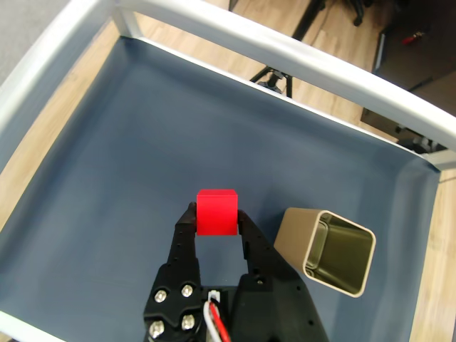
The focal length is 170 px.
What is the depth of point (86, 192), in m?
0.271
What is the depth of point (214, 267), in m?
0.271
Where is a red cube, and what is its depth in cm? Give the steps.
Location: (216, 204)
Edge pixels: (197, 212), (236, 212)
Apparent size = 236 - 197 = 39 px
Actual size ≈ 3.2 cm
Depth = focal length × actual size / apparent size = 170 × 3.2 / 39 = 13.9 cm
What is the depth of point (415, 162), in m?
0.333
